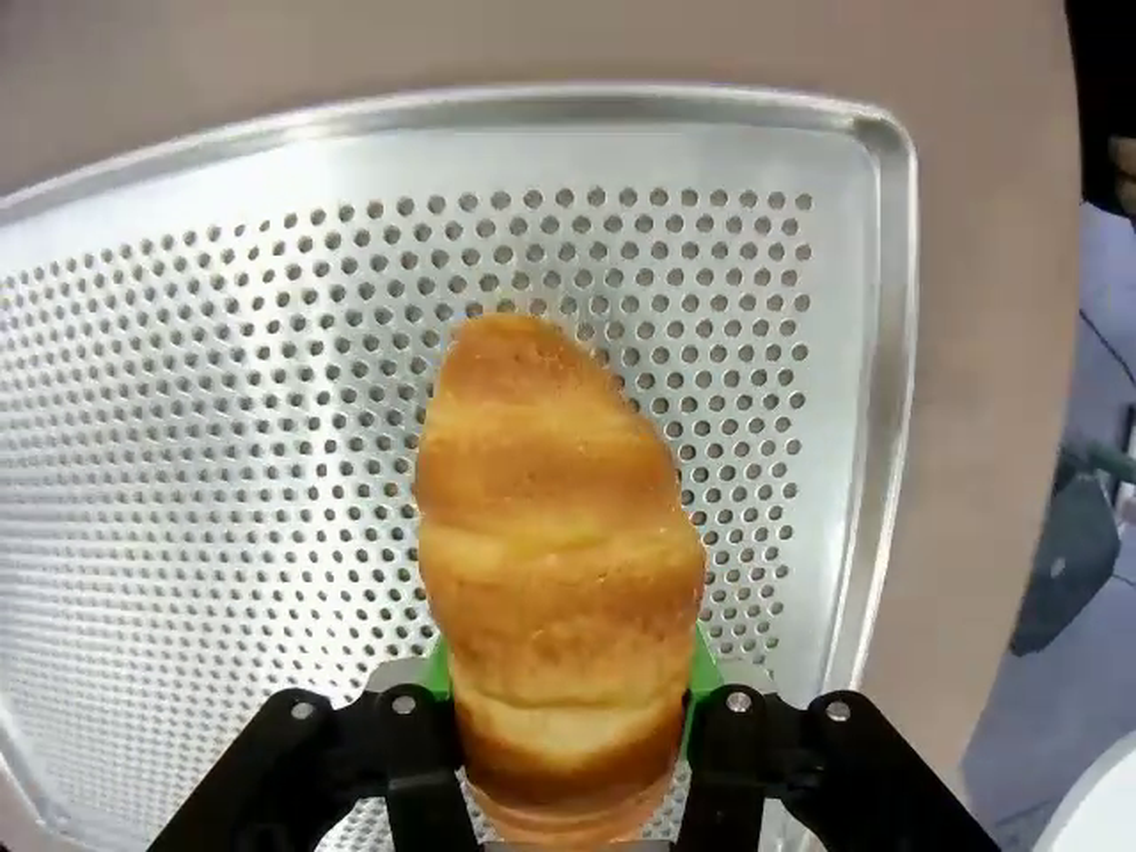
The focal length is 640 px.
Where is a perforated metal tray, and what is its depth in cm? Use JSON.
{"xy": [235, 302], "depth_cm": 16.3}
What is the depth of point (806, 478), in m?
0.18
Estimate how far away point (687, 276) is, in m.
0.16
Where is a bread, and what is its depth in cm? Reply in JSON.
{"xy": [561, 551], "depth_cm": 9.7}
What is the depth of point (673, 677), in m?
0.10
